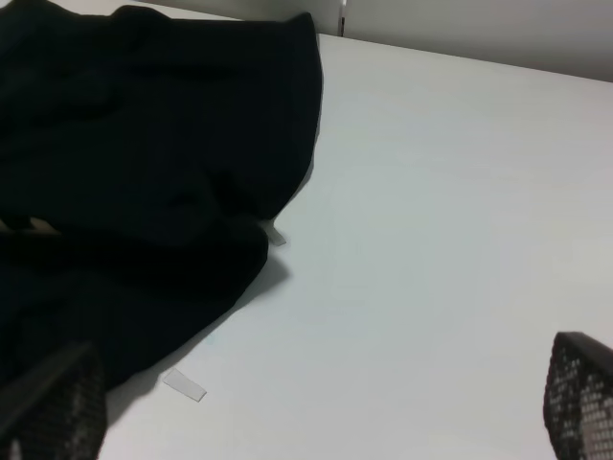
Of the spot at pixel (497, 389) and the spot at pixel (265, 165), the camera is closer to the spot at pixel (497, 389).
The distance between the lens and the spot at pixel (119, 412) is 37 cm.
Between the spot at pixel (265, 165) and the spot at pixel (497, 389), the distance is 25 cm.
The Euclidean distance from the spot at pixel (311, 361) to the spot at pixel (529, 219) measures 23 cm.
